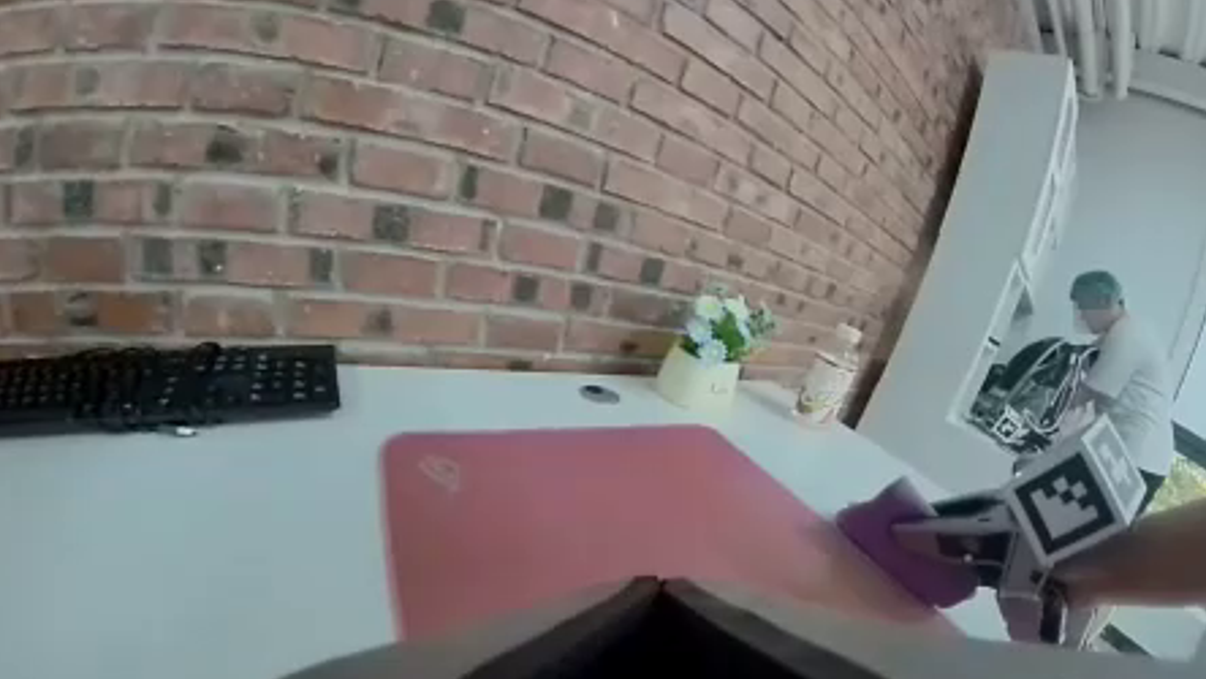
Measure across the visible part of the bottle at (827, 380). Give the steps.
Physical size: about 17.3 cm
Edges: (810, 421), (851, 326)
Size in pixels = sqrt((851 - 810)^2 + (421 - 326)^2) = 103 px
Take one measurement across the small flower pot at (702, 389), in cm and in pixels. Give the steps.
Physical size: about 11.7 cm
Edges: (662, 371), (734, 394)
Size in pixels = sqrt((734 - 662)^2 + (394 - 371)^2) = 76 px
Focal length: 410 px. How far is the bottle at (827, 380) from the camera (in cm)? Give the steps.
Distance from the camera = focal length * physical size / size in pixels = 410 * 17.3 / 103 = 68.9 cm
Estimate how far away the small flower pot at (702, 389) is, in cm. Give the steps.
Distance from the camera = focal length * physical size / size in pixels = 410 * 11.7 / 76 = 63.1 cm
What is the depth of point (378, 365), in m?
0.446
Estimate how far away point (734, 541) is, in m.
0.344
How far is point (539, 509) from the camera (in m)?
0.311
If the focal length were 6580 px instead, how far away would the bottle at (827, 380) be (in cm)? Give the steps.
Distance from the camera = focal length * physical size / size in pixels = 6580 * 17.3 / 103 = 1105.2 cm
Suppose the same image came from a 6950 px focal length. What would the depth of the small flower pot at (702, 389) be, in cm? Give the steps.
Distance from the camera = focal length * physical size / size in pixels = 6950 * 11.7 / 76 = 1069.9 cm
